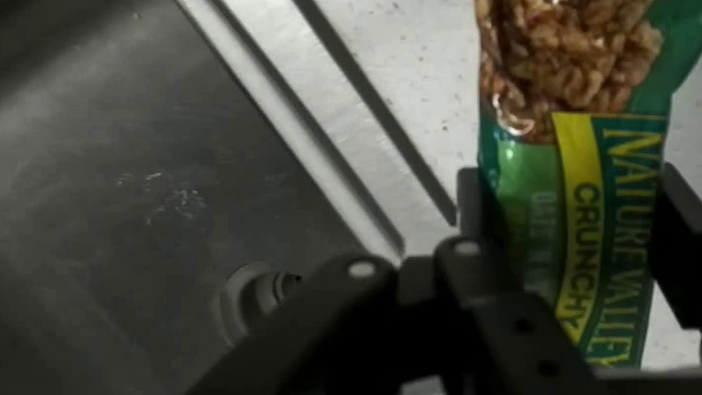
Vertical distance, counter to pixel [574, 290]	0.128 meters
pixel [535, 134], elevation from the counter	0.125 meters
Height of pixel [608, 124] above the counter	0.123 meters
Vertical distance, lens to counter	0.252 meters
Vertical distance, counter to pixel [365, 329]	0.168 meters
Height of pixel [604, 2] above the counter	0.121 meters
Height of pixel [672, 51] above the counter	0.118 meters
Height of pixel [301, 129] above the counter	0.000 meters
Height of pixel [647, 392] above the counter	0.181 meters
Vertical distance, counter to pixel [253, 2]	0.000 meters
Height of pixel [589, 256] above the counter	0.126 meters
